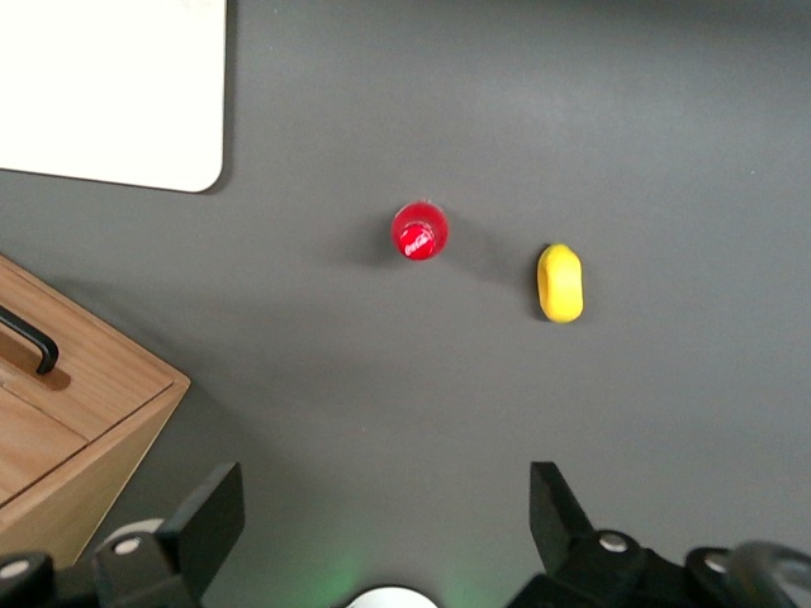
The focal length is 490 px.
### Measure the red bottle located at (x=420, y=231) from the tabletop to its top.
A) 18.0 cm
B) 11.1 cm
A

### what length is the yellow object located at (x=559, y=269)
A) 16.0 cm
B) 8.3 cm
B

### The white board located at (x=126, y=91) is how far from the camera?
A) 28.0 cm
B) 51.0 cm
B

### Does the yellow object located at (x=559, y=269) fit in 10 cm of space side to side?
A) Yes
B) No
A

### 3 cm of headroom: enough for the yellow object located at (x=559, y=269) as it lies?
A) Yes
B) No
B

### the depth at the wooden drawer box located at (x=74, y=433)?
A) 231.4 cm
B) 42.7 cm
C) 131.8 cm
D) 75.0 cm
B

